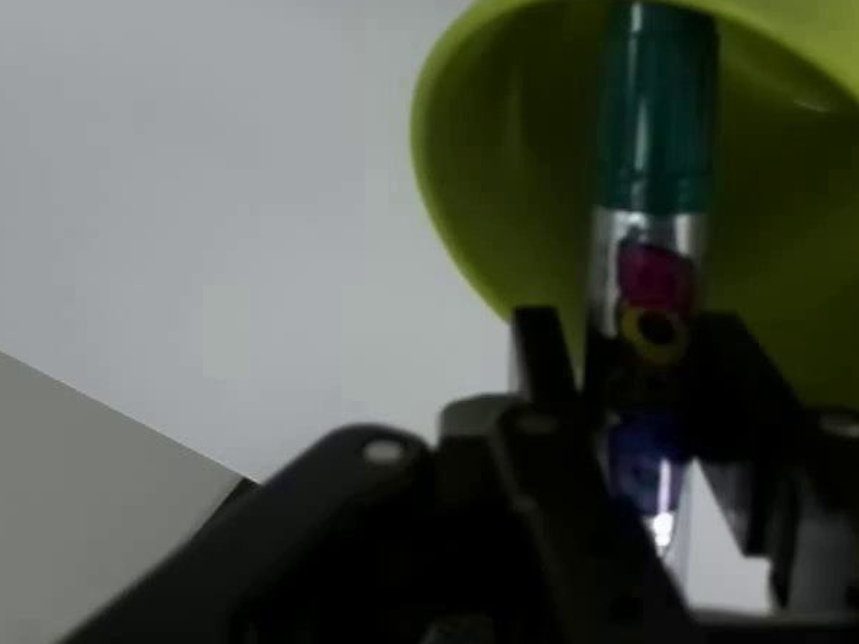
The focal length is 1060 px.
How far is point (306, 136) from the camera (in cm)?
35.9
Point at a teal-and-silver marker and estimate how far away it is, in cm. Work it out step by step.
Position in the image: (656, 96)
Edge pixels: (589, 284), (698, 290)
Apparent size = √((698 - 589)² + (290 - 284)²) = 109 px
True size ≈ 1.6 cm
Depth = focal length · true size / apparent size = 1060 · 1.6 / 109 = 15.6 cm
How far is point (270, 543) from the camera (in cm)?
10.4
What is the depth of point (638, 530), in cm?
10.0
